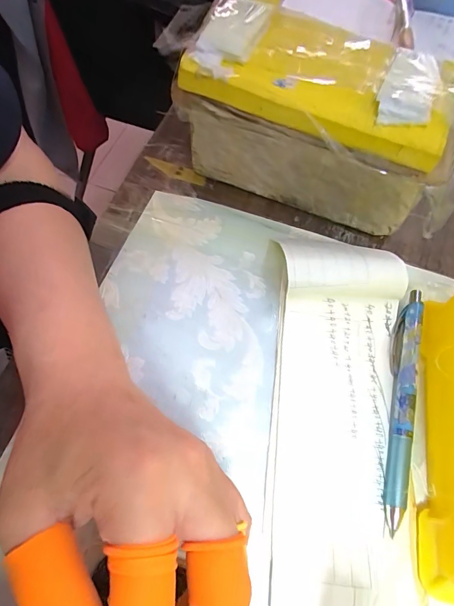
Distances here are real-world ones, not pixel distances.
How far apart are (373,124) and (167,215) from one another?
14.4 centimetres

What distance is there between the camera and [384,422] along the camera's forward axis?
0.210m

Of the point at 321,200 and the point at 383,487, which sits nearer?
the point at 383,487

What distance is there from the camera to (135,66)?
65.5 cm

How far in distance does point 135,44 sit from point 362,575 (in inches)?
29.39

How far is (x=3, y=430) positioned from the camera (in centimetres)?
19.2

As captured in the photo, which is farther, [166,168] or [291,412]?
[166,168]

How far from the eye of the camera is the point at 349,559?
17.2 cm

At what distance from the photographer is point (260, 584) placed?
0.551 ft

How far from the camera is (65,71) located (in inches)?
26.33

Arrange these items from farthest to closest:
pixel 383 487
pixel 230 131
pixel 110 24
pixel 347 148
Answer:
pixel 110 24 > pixel 230 131 > pixel 347 148 > pixel 383 487

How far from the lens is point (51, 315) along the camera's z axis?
0.525 feet

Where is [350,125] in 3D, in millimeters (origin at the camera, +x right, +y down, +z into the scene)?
(65, -93, 207)

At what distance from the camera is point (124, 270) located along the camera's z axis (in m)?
0.249

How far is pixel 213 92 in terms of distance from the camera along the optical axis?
22.1 cm

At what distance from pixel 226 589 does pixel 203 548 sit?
0.040 feet

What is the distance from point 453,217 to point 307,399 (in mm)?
198

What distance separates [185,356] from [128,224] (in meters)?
0.112

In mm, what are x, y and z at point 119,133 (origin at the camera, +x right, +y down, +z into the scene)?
(-405, -623, 1403)

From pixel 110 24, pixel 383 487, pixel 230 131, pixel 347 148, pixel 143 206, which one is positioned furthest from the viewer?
pixel 110 24

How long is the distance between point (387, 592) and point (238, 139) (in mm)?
277

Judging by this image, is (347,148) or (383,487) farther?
(347,148)

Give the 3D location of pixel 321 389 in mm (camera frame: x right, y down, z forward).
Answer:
(58, 54, 218)
